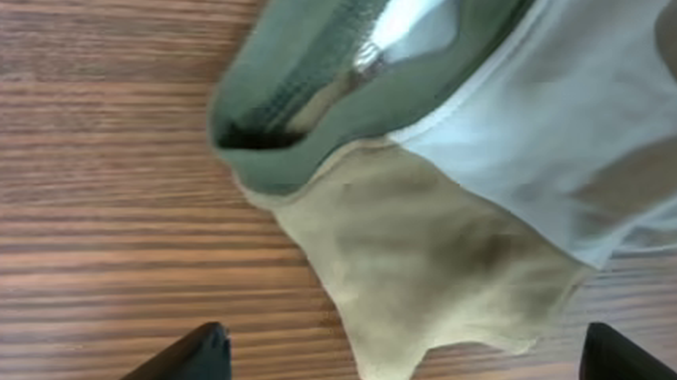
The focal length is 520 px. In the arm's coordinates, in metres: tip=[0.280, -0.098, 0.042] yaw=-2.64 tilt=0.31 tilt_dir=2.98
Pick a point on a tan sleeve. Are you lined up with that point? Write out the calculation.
Tan sleeve: at (438, 269)
Going straight down, the gripper lands at: (356, 171)
Error right in the image ≈ 0.025 m
Error up in the image ≈ -0.044 m
Image right, in the arm's axes = (cos(yaw), sin(yaw)) = (cos(-2.64), sin(-2.64)) = (-0.877, -0.481)
Image up, in the arm's axes = (-sin(yaw), cos(yaw)) = (0.481, -0.877)
Move = error right × image right + error up × image up = 0.025 × (-0.877, -0.481) + (-0.044) × (0.481, -0.877) = (-0.043, 0.027) m
New position = tip + move = (0.280, -0.098) + (-0.043, 0.027) = (0.237, -0.071) m
Length of the move = √((-0.043)² + 0.027²) = 0.051 m
Lined up (within 0.02 m)? 0.051 ≥ 0.02, so no
